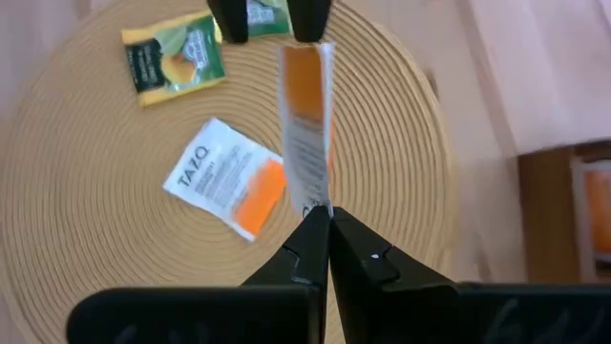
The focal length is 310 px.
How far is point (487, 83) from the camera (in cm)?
23.8
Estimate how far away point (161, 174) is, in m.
0.243
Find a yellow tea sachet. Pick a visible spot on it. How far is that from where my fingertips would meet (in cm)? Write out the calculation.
Where the fingertips would meet: at (333, 223), depth ≈ 10.9 cm
Yellow tea sachet: at (175, 60), depth ≈ 24.8 cm
Forward = object depth − fingertip depth = 24.8 − 10.9 = 13.9 cm
Right of the fingertips ≈ -11.3 cm
Down from the fingertips ≈ -10.6 cm
Distance = √(forward² + right² + down²) = √(13.9² + (-11.3)² + (-10.6)²) = 20.8 cm
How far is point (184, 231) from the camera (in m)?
0.238
